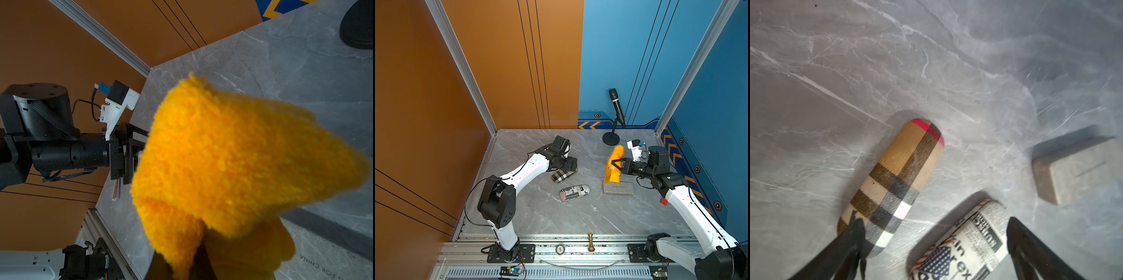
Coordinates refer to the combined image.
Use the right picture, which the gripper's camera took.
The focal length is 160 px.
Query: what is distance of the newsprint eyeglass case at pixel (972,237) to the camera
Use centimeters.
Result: About 19.8 centimeters.
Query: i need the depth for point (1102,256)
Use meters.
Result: About 0.291 meters.
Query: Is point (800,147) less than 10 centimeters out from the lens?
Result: No.
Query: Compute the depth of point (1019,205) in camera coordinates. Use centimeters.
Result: About 25.3 centimeters.
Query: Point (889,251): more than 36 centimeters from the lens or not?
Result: No.
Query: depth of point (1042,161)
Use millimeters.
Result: About 248 millimeters.
